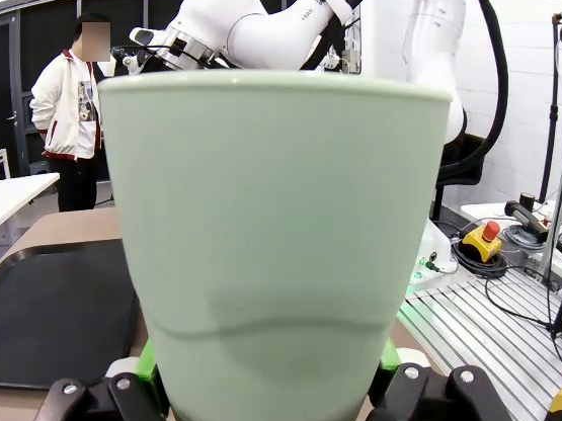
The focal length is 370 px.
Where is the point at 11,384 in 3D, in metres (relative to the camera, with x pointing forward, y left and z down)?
(0.257, 0.260, 0.167)

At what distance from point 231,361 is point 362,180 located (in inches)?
1.98

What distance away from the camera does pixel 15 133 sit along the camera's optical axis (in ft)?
12.742

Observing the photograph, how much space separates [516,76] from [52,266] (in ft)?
10.469

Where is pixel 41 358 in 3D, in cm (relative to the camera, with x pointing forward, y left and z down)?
(30.4, 25.1, 15.5)

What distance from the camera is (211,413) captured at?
0.292ft

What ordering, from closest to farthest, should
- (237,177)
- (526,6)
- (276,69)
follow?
(237,177), (276,69), (526,6)

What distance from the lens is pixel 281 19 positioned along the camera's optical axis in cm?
47.7

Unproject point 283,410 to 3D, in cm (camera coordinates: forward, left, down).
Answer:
(8.8, -0.1, 5.3)

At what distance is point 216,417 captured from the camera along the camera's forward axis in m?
0.089

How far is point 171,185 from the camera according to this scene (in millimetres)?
63

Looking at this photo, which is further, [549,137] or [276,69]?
[549,137]

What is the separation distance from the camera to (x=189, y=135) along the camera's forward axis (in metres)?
0.059

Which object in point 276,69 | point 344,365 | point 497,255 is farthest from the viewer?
point 497,255

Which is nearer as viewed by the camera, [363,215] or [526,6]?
[363,215]

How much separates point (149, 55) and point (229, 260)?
0.512 metres

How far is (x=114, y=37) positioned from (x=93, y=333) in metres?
4.702

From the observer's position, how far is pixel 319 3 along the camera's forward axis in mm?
475

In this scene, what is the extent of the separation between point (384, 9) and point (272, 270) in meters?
4.718

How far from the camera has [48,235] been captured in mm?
624

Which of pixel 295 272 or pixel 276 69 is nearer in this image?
pixel 295 272

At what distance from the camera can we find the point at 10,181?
1078mm

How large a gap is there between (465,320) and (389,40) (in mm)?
4078
